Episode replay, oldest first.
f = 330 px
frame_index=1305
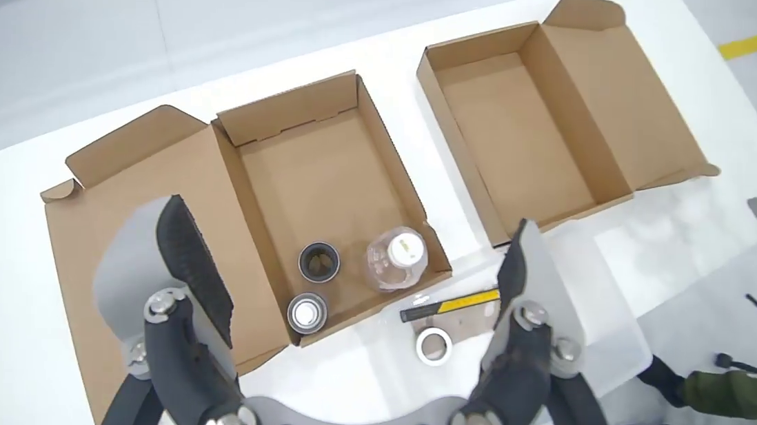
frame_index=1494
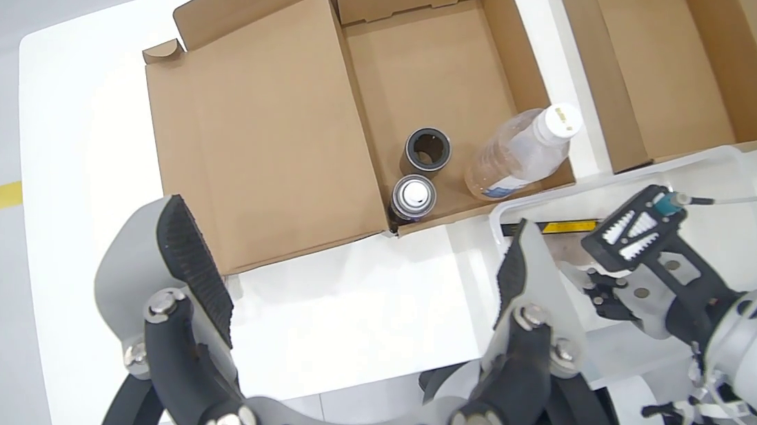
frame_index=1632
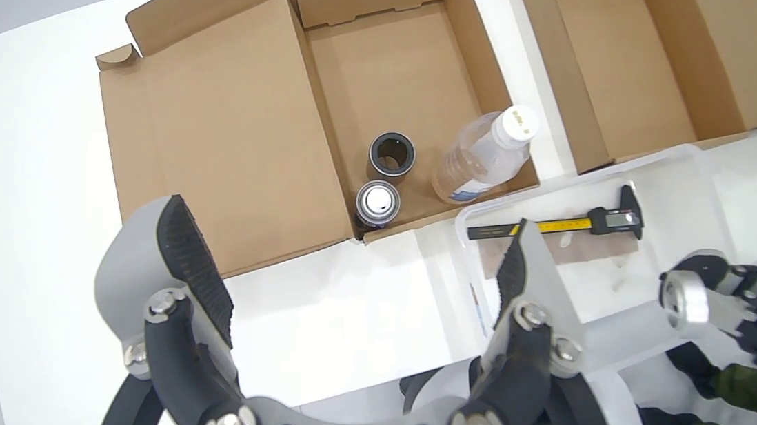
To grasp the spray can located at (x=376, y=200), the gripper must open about five centimetres.
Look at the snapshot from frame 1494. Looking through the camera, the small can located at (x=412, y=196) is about thirty-three centimetres away.
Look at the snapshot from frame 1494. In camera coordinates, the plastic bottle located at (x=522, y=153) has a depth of twenty-nine centimetres.
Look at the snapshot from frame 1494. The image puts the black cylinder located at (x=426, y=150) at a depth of forty centimetres.
